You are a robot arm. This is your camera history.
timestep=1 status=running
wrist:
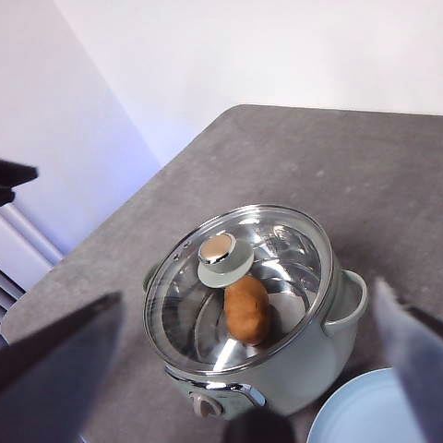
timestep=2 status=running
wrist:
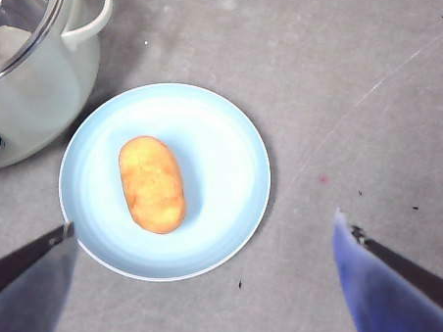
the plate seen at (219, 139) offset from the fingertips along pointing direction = 31.1 cm
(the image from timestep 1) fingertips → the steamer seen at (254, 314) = 36.9 cm
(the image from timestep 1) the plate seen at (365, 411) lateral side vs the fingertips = right
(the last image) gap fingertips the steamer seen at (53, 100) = 30.3 cm
